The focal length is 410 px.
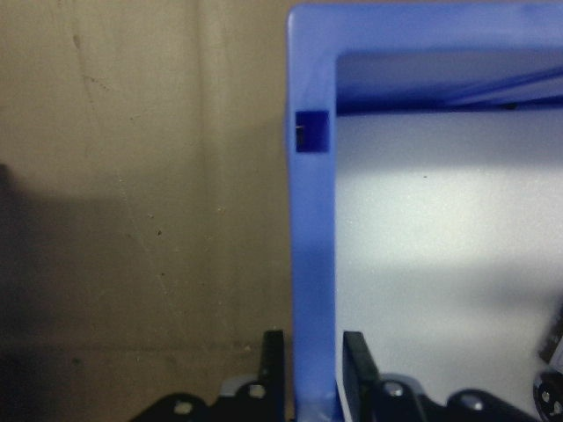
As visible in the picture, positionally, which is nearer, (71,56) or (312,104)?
(312,104)

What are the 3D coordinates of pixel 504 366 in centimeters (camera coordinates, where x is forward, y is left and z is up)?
(24.1, -13.1, -9.3)

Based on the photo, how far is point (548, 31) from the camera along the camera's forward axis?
0.10 metres

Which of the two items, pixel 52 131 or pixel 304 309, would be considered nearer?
pixel 304 309

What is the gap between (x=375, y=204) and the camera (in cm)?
22.6

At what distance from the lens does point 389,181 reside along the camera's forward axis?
0.22 metres

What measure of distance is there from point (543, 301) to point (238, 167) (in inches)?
7.60

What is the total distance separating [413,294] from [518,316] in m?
0.06

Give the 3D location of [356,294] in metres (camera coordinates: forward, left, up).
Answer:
(0.233, -0.041, -0.049)

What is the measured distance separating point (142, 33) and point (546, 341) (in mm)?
291

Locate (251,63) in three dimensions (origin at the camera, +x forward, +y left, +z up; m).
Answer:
(0.226, 0.019, 0.081)

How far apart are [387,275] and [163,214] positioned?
135 mm

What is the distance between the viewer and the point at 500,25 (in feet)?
0.33

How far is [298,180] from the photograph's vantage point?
107 millimetres

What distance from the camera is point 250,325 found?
25.3 centimetres

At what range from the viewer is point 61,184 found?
0.23 m

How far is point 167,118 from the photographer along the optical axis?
230mm

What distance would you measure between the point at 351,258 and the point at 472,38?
0.15 m

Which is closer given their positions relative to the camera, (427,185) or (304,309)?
(304,309)

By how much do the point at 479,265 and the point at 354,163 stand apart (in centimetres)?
9.3

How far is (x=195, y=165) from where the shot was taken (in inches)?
9.25
